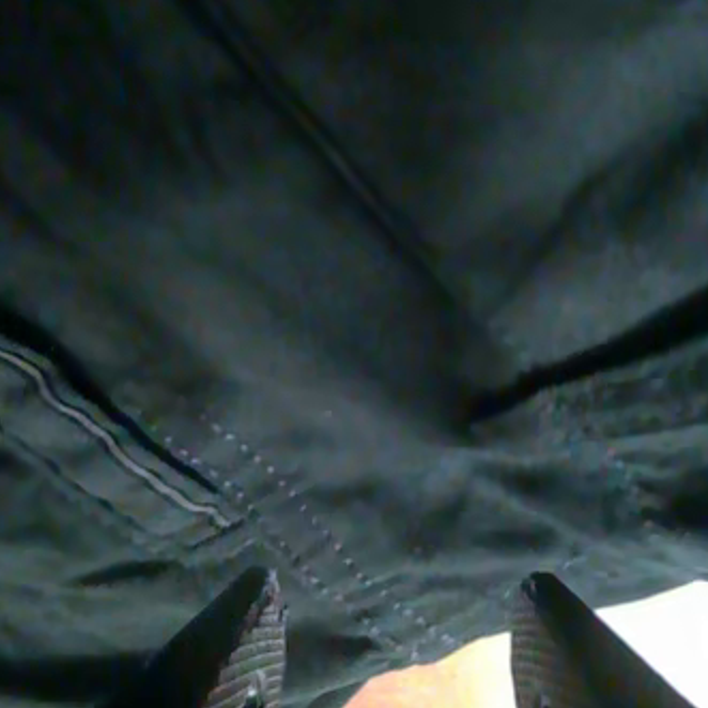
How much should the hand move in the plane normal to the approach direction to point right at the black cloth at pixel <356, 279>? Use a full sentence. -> The gripper should go 0.8 cm to the left and 2.9 cm up.
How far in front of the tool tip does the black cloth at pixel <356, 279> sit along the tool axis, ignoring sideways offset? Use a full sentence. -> Measured along the approach axis, the fingertips are short of the black cloth at pixel <356, 279> by 5.2 cm.
